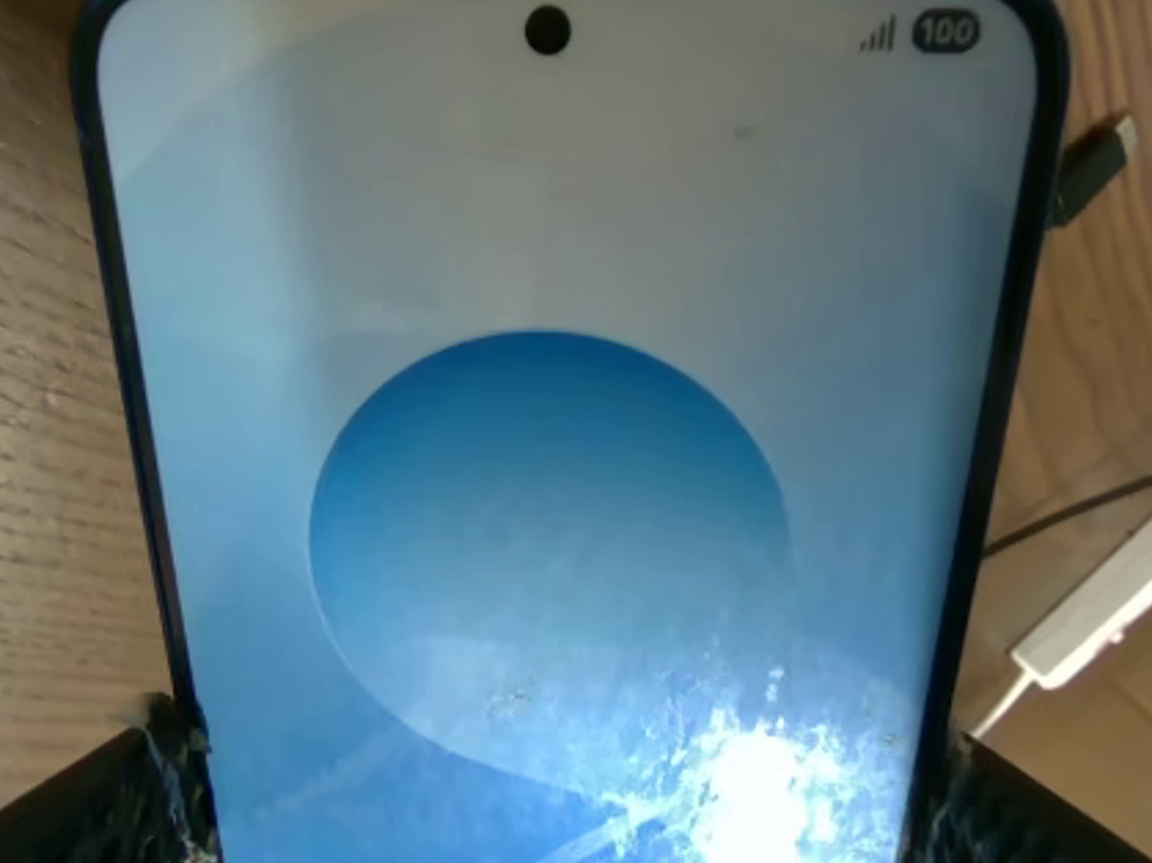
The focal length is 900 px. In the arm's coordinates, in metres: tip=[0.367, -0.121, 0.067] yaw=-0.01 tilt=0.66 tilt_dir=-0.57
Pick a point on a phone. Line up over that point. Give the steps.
Phone: at (567, 232)
Spot straight below the gripper: (557, 778)
Error right in the image ≈ 0.012 m
Error up in the image ≈ 0.052 m
Image right, in the arm's axes = (cos(yaw), sin(yaw)) = (cos(-0.01), sin(-0.01)) = (1.000, -0.010)
Image up, in the arm's axes = (-sin(yaw), cos(yaw)) = (0.010, 1.000)
Move = error right × image right + error up × image up = 0.012 × (1.000, -0.010) + 0.052 × (0.010, 1.000) = (0.013, 0.052) m
New position = tip + move = (0.367, -0.121) + (0.013, 0.052) = (0.380, -0.069) m
Distance to move = √(0.013² + 0.052²) = 0.054 m
Already lined up (within 0.02 m)? 0.054 ≥ 0.02, so no
